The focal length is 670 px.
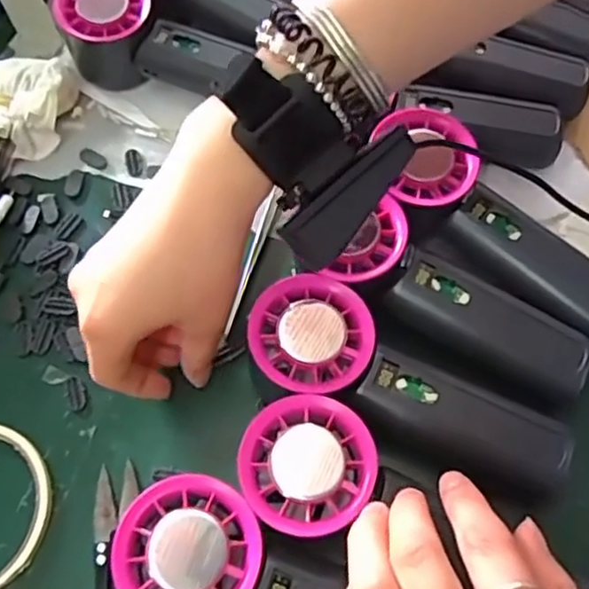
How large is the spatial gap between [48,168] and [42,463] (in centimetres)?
18.3

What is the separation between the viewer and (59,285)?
381 mm

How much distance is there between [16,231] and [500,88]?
298 mm

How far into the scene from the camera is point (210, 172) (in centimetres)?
26.3

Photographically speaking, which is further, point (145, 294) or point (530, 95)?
point (530, 95)

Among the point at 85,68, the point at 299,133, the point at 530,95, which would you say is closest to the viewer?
the point at 299,133

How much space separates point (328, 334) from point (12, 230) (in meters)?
0.21

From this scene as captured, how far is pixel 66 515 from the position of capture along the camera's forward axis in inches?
12.98

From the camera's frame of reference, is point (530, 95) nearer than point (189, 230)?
No

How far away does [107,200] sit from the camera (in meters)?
0.41

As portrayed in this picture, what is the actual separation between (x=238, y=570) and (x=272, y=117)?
178mm

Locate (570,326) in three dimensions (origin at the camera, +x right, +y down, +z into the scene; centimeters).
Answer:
(14.0, 1.6, 33.9)

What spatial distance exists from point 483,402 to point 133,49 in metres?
0.30

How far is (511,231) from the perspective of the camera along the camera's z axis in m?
0.35

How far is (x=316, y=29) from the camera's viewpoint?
251mm

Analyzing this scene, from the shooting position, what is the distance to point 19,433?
1.132ft

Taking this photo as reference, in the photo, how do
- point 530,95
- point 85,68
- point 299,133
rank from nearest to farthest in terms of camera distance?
point 299,133
point 530,95
point 85,68

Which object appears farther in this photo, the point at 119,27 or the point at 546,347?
the point at 119,27

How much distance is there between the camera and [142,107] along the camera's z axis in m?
0.44

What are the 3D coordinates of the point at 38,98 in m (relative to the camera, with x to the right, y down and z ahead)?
(-0.153, -0.118, 0.401)

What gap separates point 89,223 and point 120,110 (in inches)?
3.35

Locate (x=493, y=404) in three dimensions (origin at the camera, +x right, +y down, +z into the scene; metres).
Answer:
(0.092, 0.050, 0.312)

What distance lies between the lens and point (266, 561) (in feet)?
0.92
